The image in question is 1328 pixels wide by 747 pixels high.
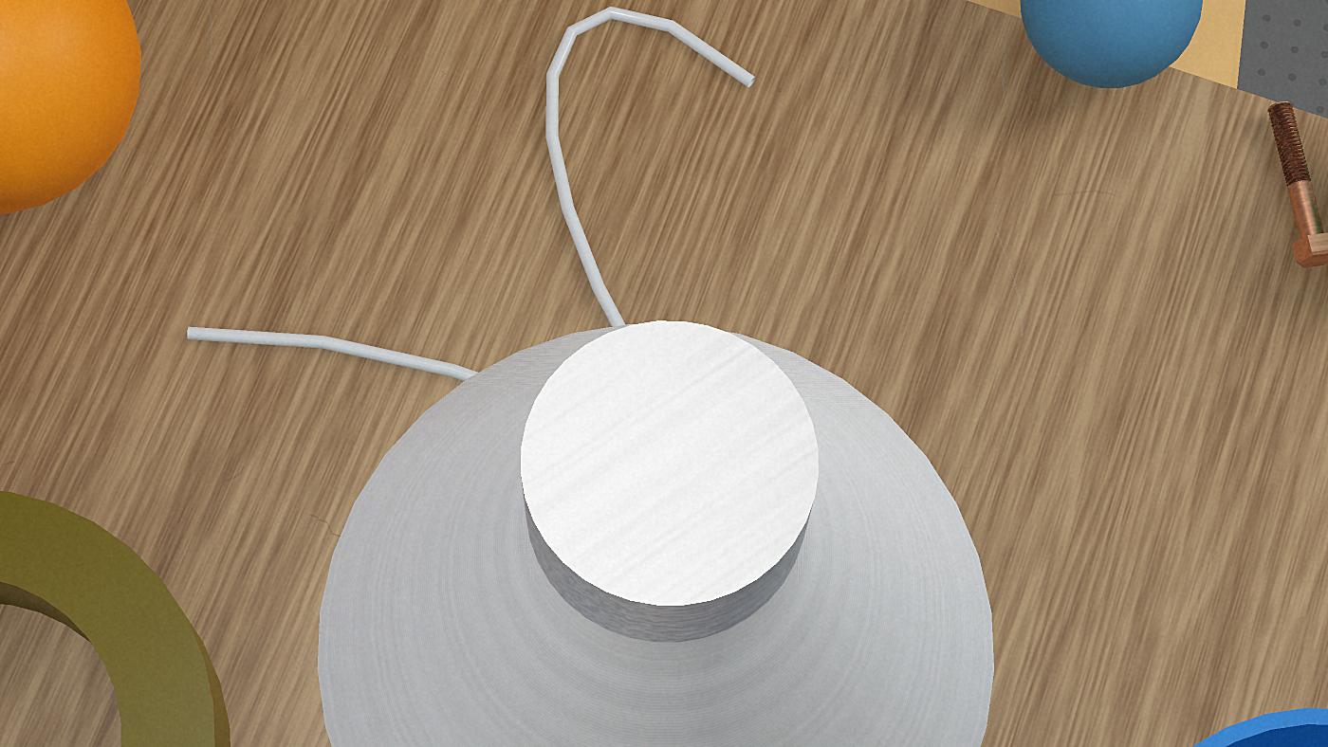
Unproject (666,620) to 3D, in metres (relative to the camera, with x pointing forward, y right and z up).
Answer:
(0.253, 0.000, -0.025)

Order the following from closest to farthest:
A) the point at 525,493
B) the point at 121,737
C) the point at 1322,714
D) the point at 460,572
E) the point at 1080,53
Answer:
the point at 525,493 → the point at 460,572 → the point at 1322,714 → the point at 121,737 → the point at 1080,53

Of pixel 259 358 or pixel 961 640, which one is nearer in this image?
pixel 961 640

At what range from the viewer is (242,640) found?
56.2 centimetres

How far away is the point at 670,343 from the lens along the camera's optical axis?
0.26 metres

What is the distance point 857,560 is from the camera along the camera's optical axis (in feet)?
0.94

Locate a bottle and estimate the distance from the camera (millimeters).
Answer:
[655, 562], 248 millimeters

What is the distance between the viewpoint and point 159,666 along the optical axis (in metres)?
0.54

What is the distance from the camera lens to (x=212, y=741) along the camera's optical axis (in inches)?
20.86

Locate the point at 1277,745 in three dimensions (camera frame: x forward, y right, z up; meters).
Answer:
(0.466, 0.114, -0.069)

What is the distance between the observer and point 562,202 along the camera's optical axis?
1.953 feet

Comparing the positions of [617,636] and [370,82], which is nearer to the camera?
[617,636]

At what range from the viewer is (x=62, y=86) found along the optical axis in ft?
1.80

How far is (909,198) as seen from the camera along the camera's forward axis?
1.970ft

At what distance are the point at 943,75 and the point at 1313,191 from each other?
0.09m

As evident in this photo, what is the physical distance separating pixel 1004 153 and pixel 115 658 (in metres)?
0.24

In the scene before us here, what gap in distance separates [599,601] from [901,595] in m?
0.06

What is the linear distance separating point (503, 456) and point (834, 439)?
0.04m
